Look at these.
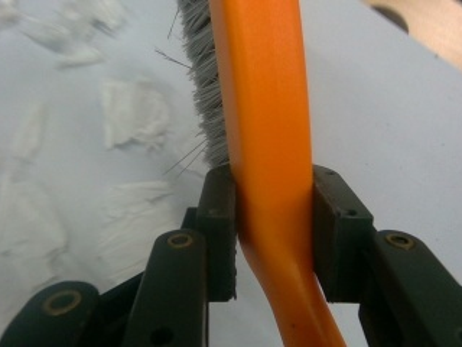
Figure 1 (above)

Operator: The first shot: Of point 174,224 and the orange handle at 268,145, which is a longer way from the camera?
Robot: Point 174,224, I'd say.
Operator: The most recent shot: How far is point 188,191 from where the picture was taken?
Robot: Roughly 20.6 centimetres.
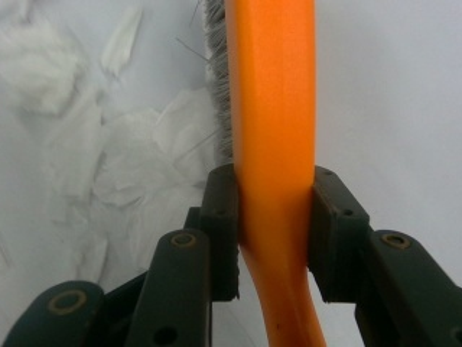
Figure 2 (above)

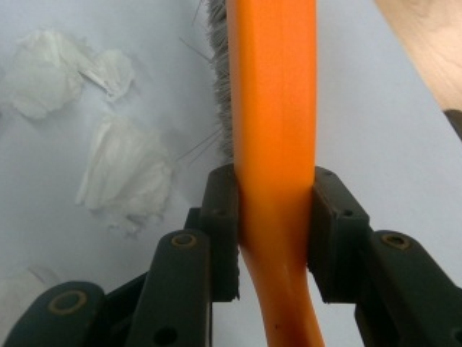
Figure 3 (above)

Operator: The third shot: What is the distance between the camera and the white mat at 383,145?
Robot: Somewhere near 19.4 centimetres.
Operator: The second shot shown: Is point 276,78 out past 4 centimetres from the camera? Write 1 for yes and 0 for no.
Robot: 1
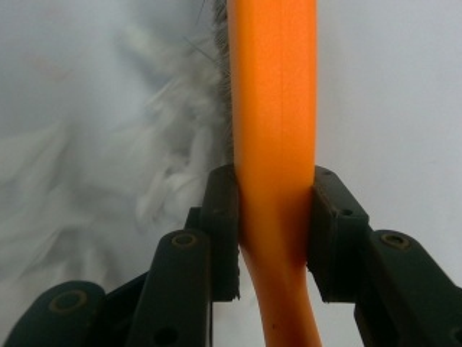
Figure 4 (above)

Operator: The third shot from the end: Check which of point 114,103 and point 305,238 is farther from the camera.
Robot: Looks like point 114,103.
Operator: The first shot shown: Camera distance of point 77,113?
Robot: It's roughly 21.6 centimetres from the lens.
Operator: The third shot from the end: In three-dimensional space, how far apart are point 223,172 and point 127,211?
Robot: Best guess: 8.1 centimetres.
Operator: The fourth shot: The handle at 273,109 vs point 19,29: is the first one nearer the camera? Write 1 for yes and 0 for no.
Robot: 1
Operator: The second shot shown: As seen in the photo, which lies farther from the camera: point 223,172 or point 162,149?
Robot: Point 162,149 is farther.
